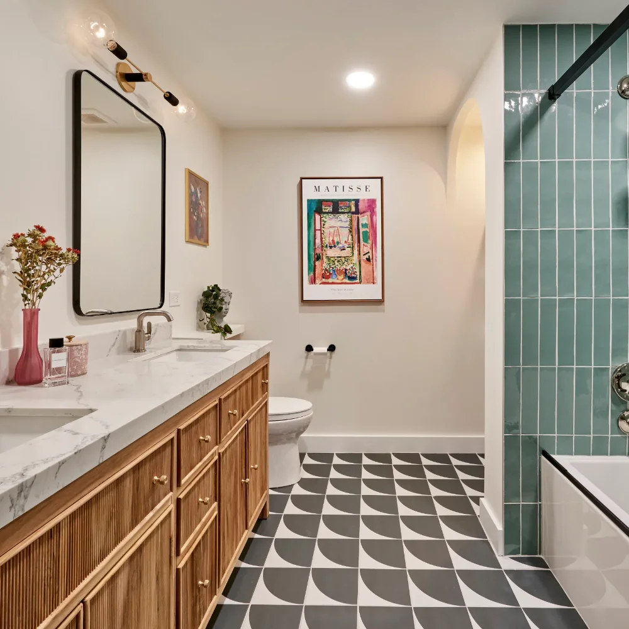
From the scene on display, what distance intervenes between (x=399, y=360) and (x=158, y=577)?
255 centimetres

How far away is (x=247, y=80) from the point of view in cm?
269

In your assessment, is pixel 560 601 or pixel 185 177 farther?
pixel 185 177

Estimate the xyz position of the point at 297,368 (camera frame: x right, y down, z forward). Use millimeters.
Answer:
(-121, 394, 3559)

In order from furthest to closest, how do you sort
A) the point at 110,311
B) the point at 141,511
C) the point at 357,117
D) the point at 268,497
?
the point at 357,117
the point at 268,497
the point at 110,311
the point at 141,511

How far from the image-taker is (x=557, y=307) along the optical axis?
2141 millimetres

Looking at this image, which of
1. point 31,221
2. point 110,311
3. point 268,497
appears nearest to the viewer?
point 31,221

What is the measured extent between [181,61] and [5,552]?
2.42m

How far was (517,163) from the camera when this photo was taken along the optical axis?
213 centimetres

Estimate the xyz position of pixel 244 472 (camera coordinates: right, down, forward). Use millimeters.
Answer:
(-287, 653, 2027)

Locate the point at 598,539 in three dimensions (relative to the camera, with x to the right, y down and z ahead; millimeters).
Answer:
(958, 761, 1656)

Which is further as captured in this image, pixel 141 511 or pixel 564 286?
pixel 564 286

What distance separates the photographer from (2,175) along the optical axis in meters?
1.44

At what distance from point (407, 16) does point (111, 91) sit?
1262 mm

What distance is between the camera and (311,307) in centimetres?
354

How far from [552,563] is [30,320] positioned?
2.17 m

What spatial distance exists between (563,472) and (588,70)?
1695 mm

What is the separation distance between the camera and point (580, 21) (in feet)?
6.91

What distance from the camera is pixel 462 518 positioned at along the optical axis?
8.18 ft

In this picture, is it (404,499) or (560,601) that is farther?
(404,499)

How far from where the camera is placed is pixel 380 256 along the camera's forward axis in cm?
347

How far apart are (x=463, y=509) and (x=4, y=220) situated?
8.00 feet

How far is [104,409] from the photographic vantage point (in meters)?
1.09
